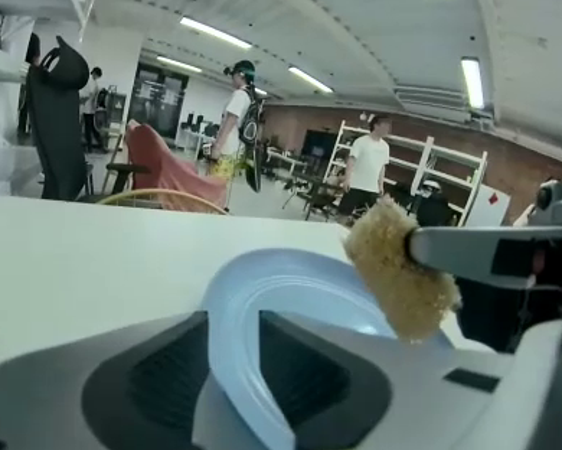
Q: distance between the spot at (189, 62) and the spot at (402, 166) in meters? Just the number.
5.48
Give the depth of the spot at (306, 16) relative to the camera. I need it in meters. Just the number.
2.16
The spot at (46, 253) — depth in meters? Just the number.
0.15
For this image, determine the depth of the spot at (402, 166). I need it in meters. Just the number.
4.12
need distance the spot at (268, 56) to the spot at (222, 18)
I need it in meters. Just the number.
1.53
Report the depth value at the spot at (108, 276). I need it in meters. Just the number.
0.17
